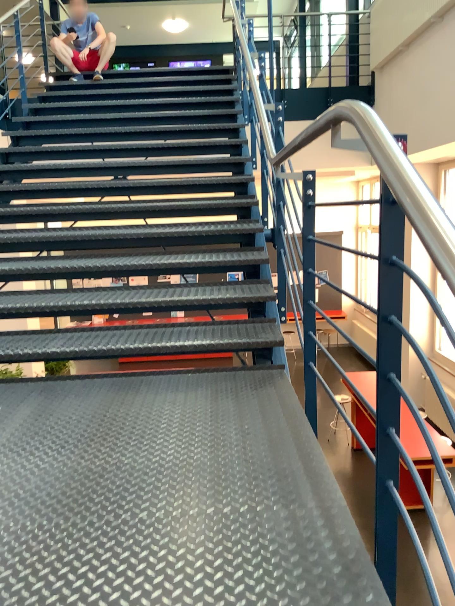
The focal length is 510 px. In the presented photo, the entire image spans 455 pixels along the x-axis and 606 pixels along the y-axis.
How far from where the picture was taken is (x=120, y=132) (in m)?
4.64

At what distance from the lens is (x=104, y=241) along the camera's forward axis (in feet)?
10.6

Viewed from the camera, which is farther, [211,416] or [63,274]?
[63,274]

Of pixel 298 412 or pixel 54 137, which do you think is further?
pixel 54 137

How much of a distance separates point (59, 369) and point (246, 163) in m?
2.27

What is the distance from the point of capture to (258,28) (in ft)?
11.1

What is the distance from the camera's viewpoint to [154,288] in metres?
2.91

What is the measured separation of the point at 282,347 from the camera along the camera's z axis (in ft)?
8.11

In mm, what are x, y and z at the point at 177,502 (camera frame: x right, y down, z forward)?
(-134, 564, 1386)

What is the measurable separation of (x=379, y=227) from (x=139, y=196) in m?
2.86

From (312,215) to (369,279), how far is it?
0.84 m

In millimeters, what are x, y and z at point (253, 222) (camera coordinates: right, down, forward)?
(186, -508, 3480)

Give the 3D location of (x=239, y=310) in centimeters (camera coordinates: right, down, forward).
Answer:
(7, 8, 284)

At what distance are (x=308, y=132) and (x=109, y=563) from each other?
1.13 metres

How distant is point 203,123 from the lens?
460cm

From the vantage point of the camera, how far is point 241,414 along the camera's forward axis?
1.98 meters

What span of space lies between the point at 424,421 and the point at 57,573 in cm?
87

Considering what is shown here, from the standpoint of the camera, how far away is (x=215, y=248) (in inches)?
127

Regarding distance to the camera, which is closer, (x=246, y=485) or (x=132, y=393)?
(x=246, y=485)

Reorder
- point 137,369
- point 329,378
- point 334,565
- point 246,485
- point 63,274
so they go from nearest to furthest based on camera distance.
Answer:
point 334,565 < point 246,485 < point 329,378 < point 137,369 < point 63,274

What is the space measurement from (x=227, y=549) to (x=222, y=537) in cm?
4

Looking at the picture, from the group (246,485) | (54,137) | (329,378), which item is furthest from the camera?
(54,137)

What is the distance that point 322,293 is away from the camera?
2041mm
